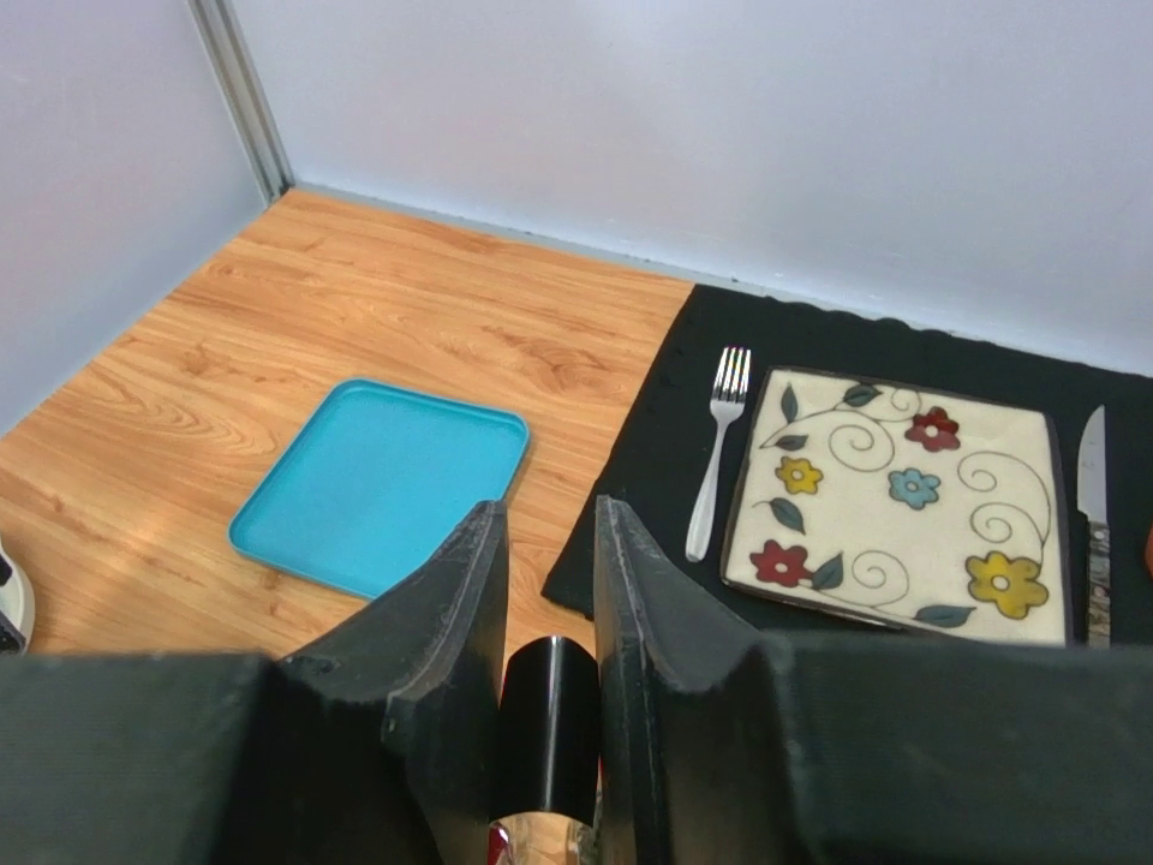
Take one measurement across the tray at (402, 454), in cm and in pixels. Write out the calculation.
True span ≈ 18.4 cm
Edge pixels: (313, 579), (449, 400)
Apparent span = √((449 - 313)² + (579 - 400)²) = 225 px
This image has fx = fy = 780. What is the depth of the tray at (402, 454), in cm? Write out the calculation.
Depth = focal length × true span / apparent span = 780 × 18.4 / 225 = 63.8 cm
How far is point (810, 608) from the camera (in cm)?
49.2
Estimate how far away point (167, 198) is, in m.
0.82
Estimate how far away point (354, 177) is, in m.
0.89
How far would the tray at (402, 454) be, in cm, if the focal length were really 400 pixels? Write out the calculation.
Depth = focal length × true span / apparent span = 400 × 18.4 / 225 = 32.7 cm
